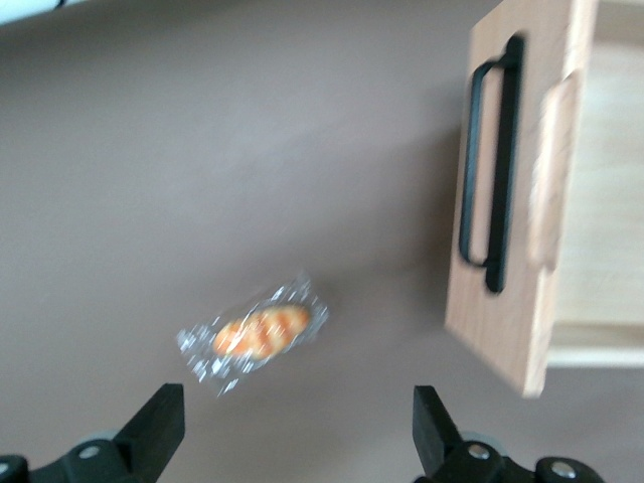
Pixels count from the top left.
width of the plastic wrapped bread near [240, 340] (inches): 3.2
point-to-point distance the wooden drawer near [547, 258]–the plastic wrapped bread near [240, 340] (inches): 15.1
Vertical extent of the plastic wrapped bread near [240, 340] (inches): 0.9
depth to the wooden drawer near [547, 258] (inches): 10.9
